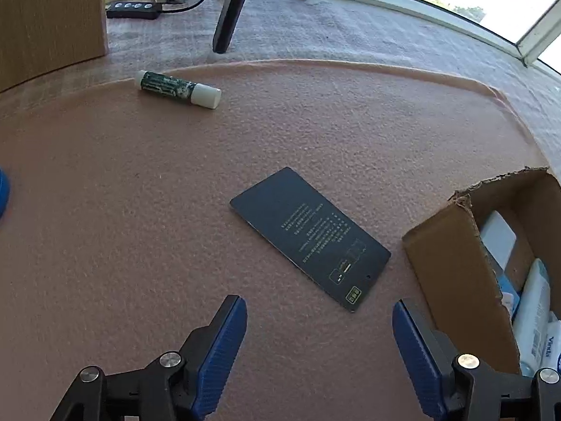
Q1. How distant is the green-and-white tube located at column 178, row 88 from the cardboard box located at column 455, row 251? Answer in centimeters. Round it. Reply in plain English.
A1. distance from the cardboard box located at column 455, row 251 to the green-and-white tube located at column 178, row 88 is roughly 21 centimeters

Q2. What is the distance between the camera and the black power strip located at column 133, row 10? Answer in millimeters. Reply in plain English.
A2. The z-distance from the camera to the black power strip located at column 133, row 10 is 208 millimeters.

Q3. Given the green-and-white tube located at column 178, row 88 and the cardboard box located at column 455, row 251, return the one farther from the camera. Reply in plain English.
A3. Comparing the green-and-white tube located at column 178, row 88 with the cardboard box located at column 455, row 251, the object at greater depth is the green-and-white tube.

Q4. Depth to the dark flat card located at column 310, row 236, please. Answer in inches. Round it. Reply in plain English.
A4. The distance from the camera to the dark flat card located at column 310, row 236 is 7 inches.

